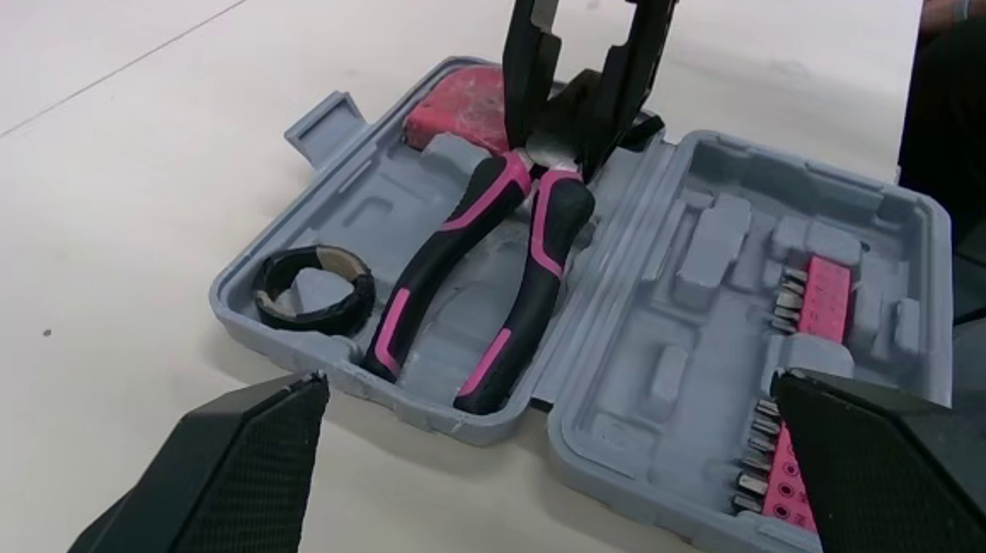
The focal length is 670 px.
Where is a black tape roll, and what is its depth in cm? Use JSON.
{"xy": [341, 319], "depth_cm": 23.3}
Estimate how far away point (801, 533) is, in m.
0.181
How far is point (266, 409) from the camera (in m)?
0.080
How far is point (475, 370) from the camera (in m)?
0.220
